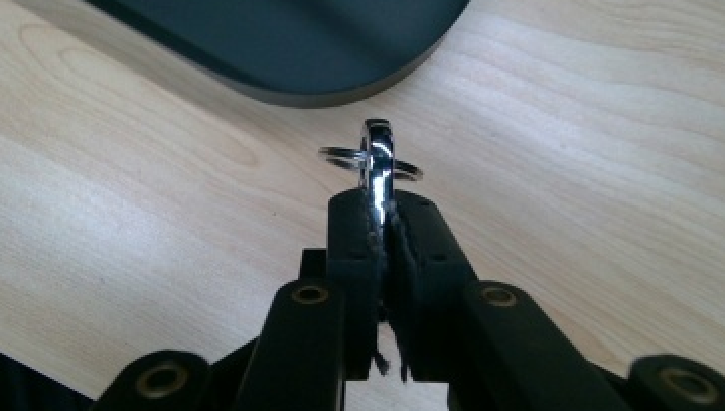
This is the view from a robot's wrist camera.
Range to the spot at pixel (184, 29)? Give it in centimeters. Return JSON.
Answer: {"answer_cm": 19.5}
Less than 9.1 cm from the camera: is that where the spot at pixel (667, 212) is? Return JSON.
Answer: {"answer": false}
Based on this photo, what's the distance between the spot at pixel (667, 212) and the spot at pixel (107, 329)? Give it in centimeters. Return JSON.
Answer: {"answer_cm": 26.5}
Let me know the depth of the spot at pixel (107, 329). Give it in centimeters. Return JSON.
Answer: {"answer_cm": 19.6}
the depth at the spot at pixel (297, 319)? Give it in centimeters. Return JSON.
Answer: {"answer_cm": 6.6}
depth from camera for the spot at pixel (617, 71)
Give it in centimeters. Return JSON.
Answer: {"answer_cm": 20.6}
